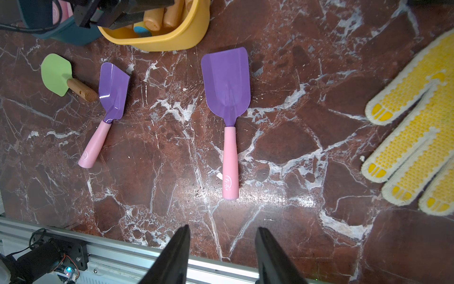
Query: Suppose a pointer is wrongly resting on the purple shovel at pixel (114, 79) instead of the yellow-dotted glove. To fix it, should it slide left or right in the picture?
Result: Right
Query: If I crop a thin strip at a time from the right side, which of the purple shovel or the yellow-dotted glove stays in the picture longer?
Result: The purple shovel
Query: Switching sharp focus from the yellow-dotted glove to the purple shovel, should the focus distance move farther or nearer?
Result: Farther
